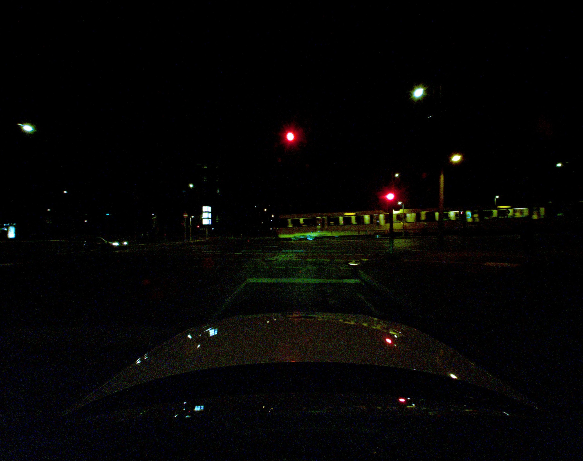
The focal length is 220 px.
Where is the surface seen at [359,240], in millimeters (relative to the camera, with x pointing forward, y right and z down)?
(23866, 6948, 1195)

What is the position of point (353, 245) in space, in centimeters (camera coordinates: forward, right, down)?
(1914, 506, 139)

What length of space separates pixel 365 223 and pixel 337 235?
3.91 metres

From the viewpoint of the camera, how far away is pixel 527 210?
25929 millimetres

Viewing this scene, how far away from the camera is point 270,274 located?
24.6ft

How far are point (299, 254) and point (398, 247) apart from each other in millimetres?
8429

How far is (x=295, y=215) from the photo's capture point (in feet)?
93.4

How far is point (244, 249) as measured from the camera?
17467mm

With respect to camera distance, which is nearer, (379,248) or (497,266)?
(497,266)

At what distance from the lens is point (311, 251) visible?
15.3 m

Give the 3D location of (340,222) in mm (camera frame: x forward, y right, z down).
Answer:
(27928, 5734, -800)

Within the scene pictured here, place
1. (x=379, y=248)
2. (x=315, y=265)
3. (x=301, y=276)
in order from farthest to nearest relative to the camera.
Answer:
(x=379, y=248), (x=315, y=265), (x=301, y=276)

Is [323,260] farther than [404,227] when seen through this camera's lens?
No

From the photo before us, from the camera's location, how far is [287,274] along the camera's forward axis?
24.7 feet

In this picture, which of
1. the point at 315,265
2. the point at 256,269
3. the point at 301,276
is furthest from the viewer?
the point at 315,265

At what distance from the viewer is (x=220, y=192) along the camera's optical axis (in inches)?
2606

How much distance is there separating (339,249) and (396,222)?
579 inches

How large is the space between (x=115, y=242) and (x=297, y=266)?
22772 millimetres

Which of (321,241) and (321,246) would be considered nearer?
(321,246)

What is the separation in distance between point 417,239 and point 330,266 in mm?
17621

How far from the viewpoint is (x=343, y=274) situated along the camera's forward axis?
7.49 m

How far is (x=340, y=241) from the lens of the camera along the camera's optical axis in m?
23.7

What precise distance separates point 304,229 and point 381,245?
11.4 meters
